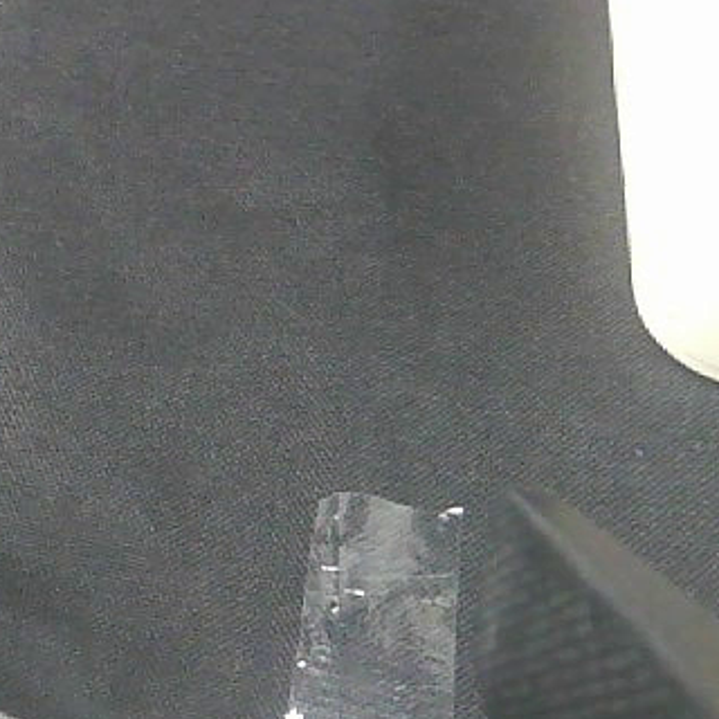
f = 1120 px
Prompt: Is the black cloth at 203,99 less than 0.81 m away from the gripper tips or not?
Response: yes

